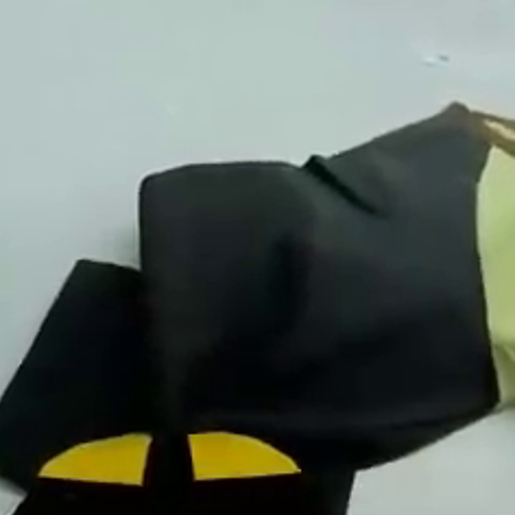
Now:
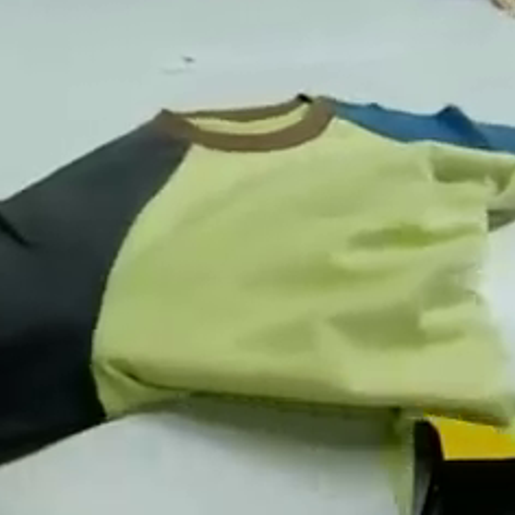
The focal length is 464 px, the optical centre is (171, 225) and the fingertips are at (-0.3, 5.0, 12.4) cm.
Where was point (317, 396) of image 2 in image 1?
out of view
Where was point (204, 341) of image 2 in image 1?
out of view
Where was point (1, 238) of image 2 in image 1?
[344, 202]
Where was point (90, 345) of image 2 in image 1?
[486, 327]
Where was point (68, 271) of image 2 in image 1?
[444, 246]
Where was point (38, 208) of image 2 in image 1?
[375, 176]
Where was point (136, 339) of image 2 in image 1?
out of view
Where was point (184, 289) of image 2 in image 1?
out of view
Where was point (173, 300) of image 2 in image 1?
out of view
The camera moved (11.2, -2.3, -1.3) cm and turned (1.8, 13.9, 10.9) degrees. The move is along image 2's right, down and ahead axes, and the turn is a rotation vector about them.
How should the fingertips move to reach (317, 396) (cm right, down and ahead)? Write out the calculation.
Match in image 1: out of view, so can't triangulate
Depth ≈ 13.4 cm
Right of the camera ≈ 4.6 cm
Down from the camera ≈ 5.4 cm
From the fingertips = (right, down, depth) − fingertips = (4.6, 5.4, 13.4) − (-0.3, 5.0, 12.4) = (4.9, 0.4, 1.0) cm
Between the fingers? maybe
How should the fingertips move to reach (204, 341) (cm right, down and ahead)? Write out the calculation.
Match in image 1: out of view, so can't triangulate
Depth ≈ 16.2 cm
Right of the camera ≈ 1.2 cm
Down from the camera ≈ 4.2 cm
From the fingertips = (right, down, depth) − fingertips = (1.2, 4.2, 16.2) − (-0.3, 5.0, 12.4) = (1.5, -0.8, 3.8) cm
Between the fingers? no
